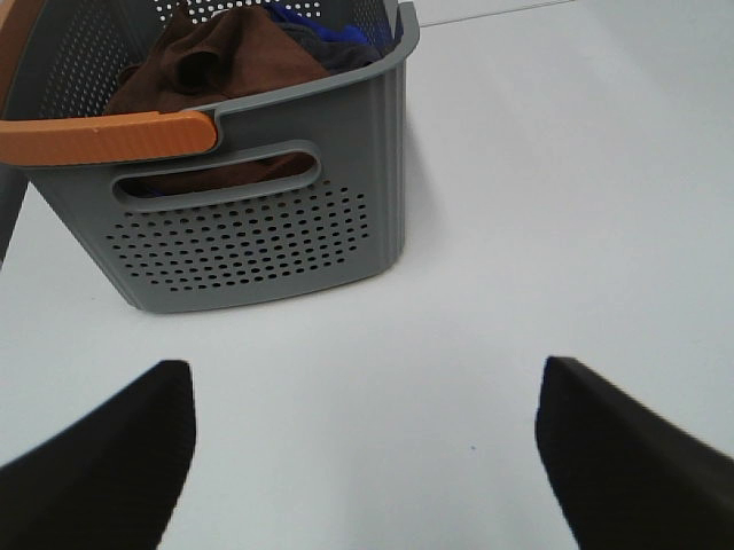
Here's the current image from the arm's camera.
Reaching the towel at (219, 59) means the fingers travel 11 cm to the left, 5 cm up and 36 cm forward.
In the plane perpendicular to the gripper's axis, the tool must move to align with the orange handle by 13 cm to the left and 2 cm up.
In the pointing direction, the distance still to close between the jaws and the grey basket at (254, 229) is 25 cm.
